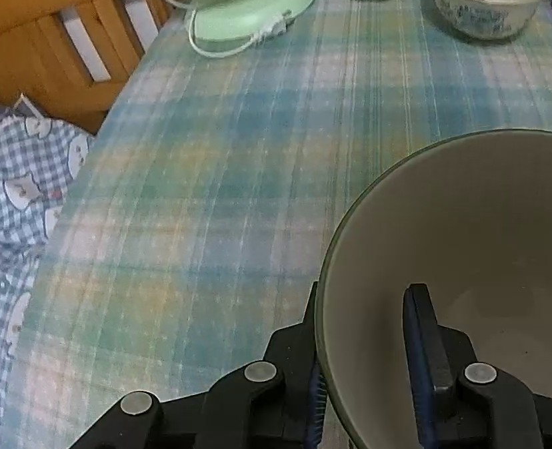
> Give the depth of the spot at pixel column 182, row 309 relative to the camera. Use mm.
Maybe 279 mm.
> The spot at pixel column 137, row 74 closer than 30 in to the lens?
yes
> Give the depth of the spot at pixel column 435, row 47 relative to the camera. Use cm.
Its depth is about 36.3 cm.
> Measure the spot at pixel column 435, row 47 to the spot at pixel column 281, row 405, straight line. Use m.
About 0.391 m apart.
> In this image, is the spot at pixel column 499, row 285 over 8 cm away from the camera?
yes
